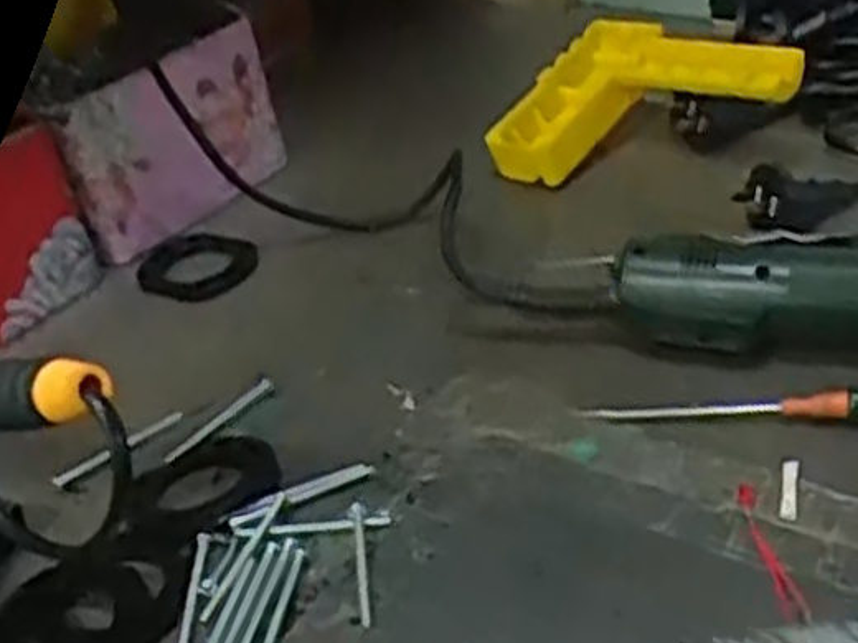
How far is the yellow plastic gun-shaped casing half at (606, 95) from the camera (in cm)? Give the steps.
Edges: (492, 163), (800, 50)
Real size ~ 17.7 cm
Size in the image = sqrt((800 - 492)**2 + (163 - 50)**2) = 328 px
Focal length ~ 1230 px
Depth = focal length * real size / size in the image = 1230 * 17.7 / 328 = 66.4 cm
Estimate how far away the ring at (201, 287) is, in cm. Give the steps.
Edges: (137, 267), (256, 267)
Real size ~ 6.0 cm
Size in the image = 256 - 137 = 119 px
Depth = focal length * real size / size in the image = 1230 * 6.0 / 119 = 62.0 cm
